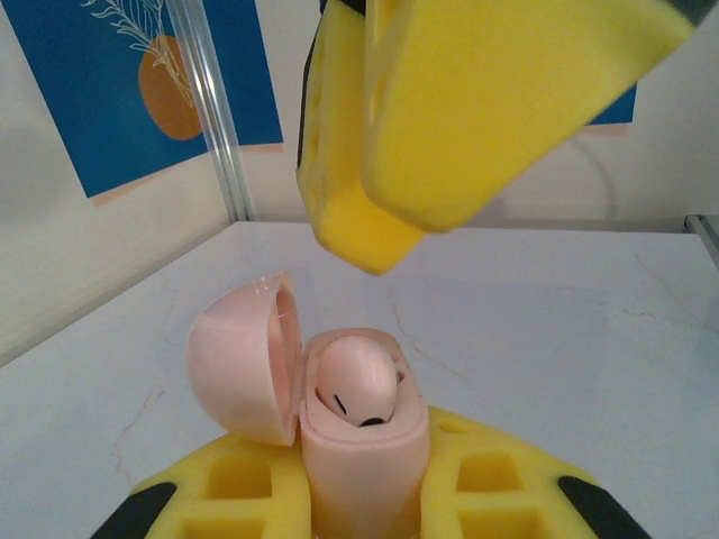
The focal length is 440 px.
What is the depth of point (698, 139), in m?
0.541
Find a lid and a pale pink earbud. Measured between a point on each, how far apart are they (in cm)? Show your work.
Lid: pixel (245, 339), depth ≈ 6.4 cm
Pale pink earbud: pixel (355, 370), depth ≈ 6.8 cm
Gap in the image plane ≈ 1.7 cm
Depth gap = 6.8 - 6.4 = 0.4 cm
Straight-line distance = √(gap in the image plane² + depth gap²) = √(1.7² + 0.4²) = 1.7 cm
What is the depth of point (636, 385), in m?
0.332
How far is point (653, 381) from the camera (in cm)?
33.4
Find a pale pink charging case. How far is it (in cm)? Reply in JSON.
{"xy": [253, 378], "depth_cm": 6.1}
